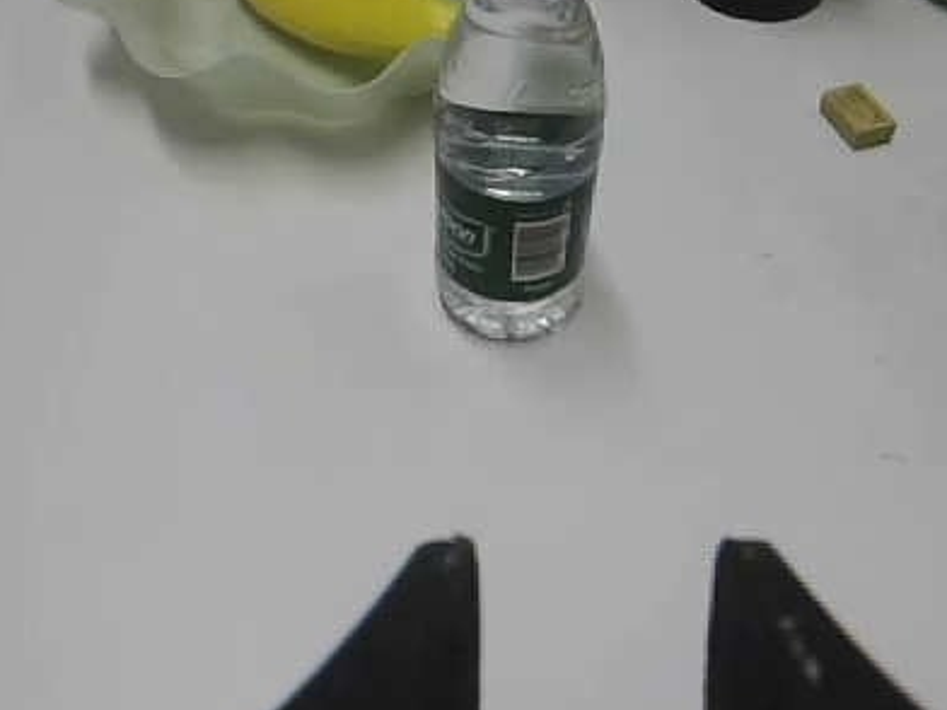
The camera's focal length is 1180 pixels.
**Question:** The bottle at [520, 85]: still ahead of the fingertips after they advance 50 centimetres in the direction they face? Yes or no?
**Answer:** no

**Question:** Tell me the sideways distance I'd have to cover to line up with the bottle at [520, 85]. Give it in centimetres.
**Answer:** left: 1.9 centimetres

